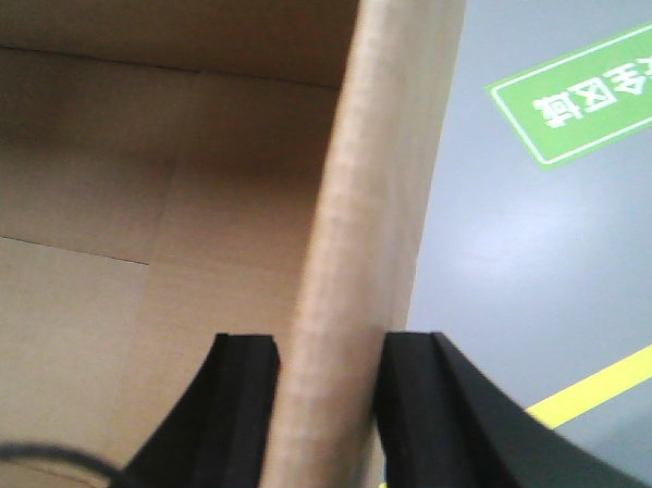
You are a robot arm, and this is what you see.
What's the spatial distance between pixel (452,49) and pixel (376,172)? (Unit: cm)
14.0
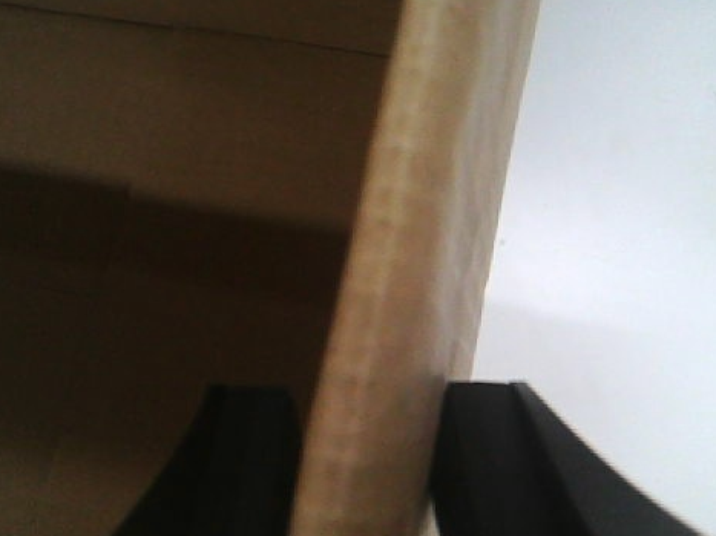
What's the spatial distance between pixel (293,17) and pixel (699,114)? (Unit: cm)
22.7
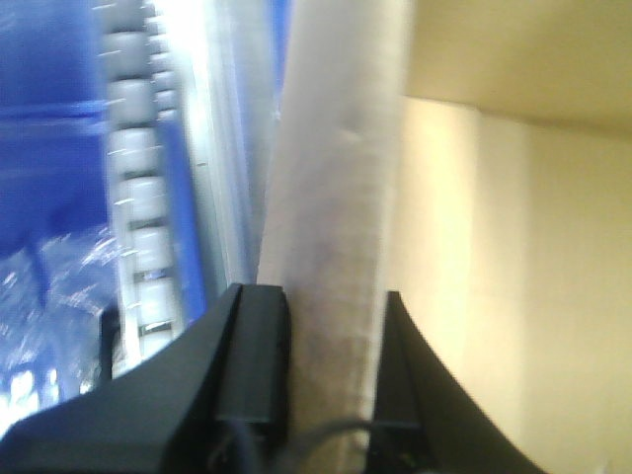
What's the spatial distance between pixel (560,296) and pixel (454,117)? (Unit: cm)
14.1
